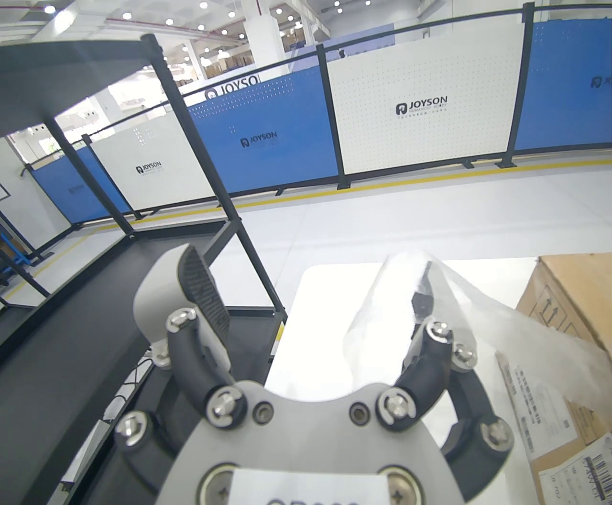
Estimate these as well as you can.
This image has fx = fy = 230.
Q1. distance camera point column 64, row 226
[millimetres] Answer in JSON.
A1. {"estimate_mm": 2929}

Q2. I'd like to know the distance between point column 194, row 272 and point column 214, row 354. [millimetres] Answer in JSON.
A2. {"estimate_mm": 34}

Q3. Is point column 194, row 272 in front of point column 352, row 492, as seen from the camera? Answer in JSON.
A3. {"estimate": false}

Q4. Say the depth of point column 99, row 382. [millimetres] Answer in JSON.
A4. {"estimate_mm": 251}

